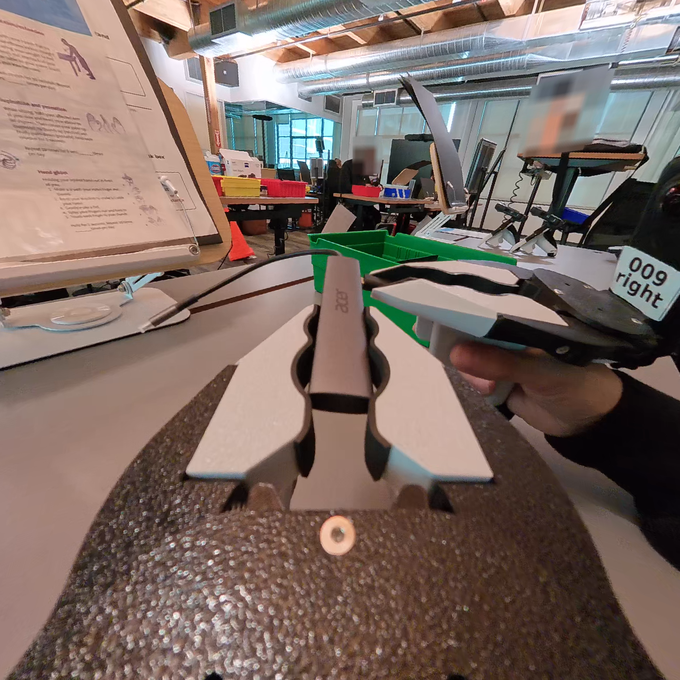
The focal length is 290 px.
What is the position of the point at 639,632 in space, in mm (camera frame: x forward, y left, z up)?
(145, -152, -149)

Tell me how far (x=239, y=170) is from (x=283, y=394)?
2598 mm

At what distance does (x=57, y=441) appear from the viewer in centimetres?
21.8

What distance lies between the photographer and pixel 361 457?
22.7cm

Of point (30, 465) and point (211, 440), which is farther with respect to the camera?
point (30, 465)

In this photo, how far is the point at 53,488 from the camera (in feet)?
0.61

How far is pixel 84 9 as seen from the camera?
1.000 feet

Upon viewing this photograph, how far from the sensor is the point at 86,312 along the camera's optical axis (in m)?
0.38

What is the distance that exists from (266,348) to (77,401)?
26.4 centimetres

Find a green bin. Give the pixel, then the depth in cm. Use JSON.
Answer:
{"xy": [404, 246], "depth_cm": 59.9}

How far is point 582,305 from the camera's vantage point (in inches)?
6.48

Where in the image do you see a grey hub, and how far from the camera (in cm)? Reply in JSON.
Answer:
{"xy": [340, 342], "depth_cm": 11.0}

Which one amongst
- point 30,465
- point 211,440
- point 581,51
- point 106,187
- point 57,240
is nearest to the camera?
point 211,440

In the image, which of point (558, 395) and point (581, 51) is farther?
point (581, 51)

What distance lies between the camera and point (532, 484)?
0.203 ft

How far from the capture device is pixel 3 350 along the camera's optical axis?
30.7cm

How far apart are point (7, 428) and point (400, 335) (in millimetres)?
315

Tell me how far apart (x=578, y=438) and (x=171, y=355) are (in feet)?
1.26

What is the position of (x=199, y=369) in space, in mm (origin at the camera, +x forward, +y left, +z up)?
(310, 153, -32)
